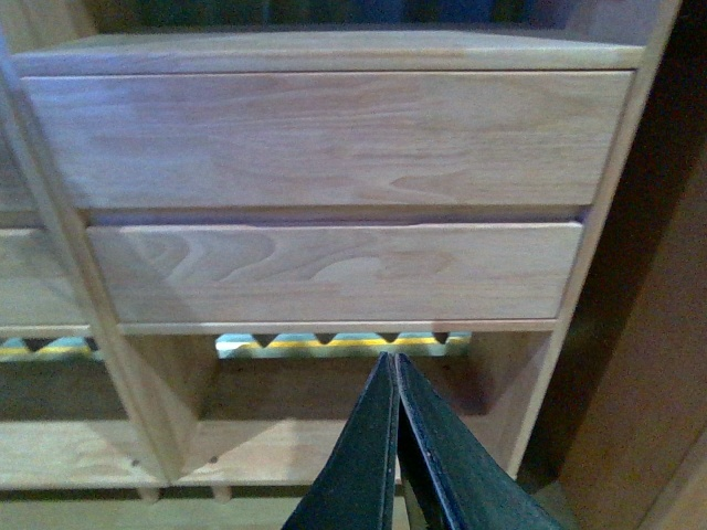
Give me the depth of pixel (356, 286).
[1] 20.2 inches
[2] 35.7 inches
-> [1] 20.2 inches
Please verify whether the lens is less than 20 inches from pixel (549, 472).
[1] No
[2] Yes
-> [1] No
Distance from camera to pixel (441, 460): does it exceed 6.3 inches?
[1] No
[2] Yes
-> [1] No
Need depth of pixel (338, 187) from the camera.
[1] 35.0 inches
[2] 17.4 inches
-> [2] 17.4 inches
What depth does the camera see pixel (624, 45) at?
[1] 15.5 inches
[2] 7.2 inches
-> [1] 15.5 inches
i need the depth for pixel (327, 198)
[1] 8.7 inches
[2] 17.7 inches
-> [2] 17.7 inches
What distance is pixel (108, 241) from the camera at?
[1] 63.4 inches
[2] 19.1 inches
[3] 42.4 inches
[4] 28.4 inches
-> [2] 19.1 inches
